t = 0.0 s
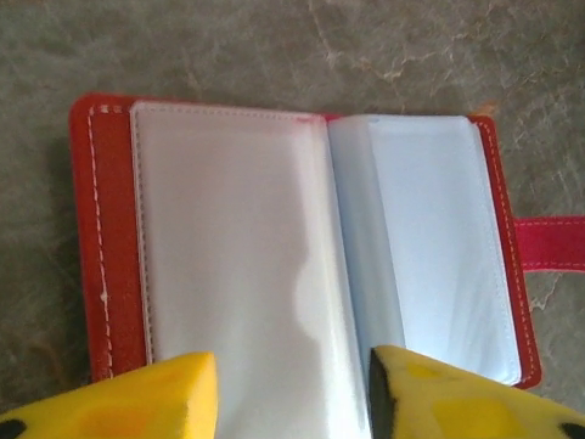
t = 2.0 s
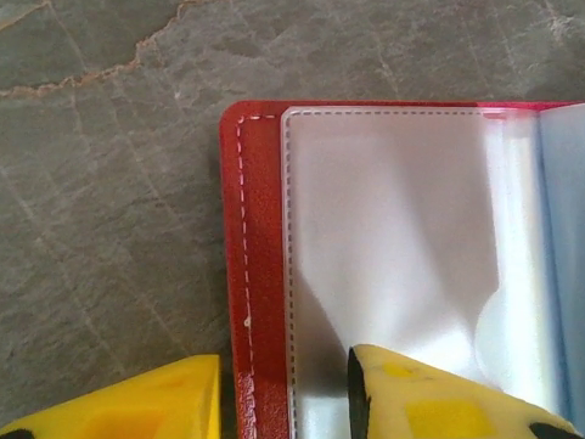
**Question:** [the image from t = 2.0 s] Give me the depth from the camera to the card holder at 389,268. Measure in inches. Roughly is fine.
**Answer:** 4 inches

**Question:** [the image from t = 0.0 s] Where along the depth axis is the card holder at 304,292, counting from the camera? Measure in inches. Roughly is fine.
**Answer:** 5 inches

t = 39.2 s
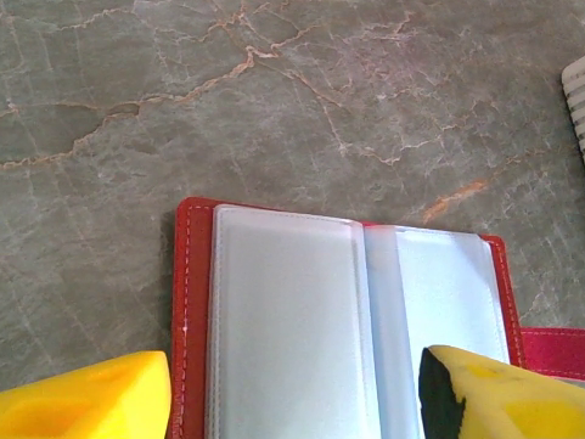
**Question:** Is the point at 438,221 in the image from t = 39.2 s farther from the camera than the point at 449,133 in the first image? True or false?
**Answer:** True

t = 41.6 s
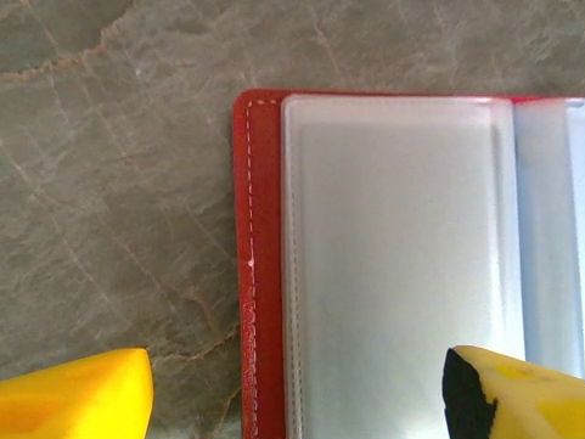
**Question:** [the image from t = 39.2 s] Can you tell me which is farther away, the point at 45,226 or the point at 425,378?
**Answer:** The point at 45,226

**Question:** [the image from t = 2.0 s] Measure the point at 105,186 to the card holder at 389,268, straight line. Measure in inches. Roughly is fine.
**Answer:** 2 inches

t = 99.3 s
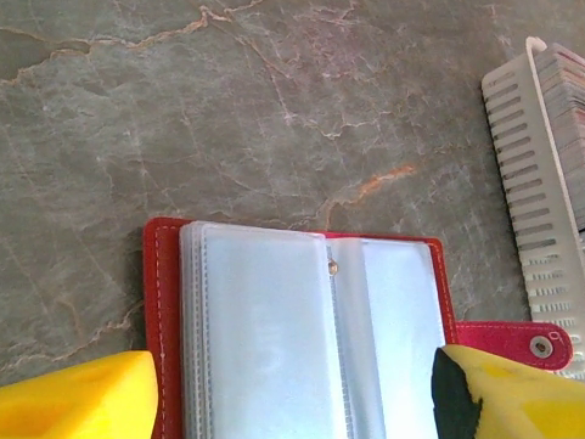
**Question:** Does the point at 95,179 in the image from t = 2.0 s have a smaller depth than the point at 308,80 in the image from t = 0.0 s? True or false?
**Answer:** True

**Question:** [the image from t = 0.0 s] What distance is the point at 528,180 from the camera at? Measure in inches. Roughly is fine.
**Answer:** 8 inches

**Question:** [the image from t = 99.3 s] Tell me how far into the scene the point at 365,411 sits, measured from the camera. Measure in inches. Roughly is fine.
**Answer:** 7 inches

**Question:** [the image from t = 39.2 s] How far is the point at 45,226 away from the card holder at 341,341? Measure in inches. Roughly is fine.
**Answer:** 4 inches

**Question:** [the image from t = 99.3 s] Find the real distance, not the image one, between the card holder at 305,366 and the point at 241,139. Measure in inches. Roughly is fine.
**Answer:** 3 inches

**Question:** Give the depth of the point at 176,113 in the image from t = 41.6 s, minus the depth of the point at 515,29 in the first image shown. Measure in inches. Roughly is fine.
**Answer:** -4 inches

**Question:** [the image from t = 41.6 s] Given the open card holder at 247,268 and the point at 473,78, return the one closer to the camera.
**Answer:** The open card holder at 247,268

